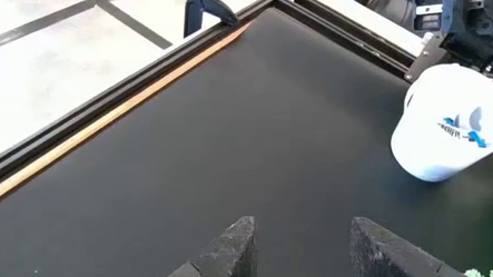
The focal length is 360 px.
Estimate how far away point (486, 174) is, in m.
0.593
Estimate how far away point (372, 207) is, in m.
0.501
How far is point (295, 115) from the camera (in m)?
0.571
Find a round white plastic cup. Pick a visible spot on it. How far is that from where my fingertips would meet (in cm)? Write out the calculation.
Where the fingertips would meet: at (308, 236), depth ≈ 11.0 cm
Round white plastic cup: at (454, 94), depth ≈ 54.0 cm
Ahead = object depth - fingertip depth = 54.0 - 11.0 = 43.0 cm
Right of the fingertips ≈ 26.1 cm
Down from the fingertips ≈ -13.9 cm
Distance = √(ahead² + right² + down²) = √(43.0² + 26.1² + (-13.9)²) = 52.2 cm
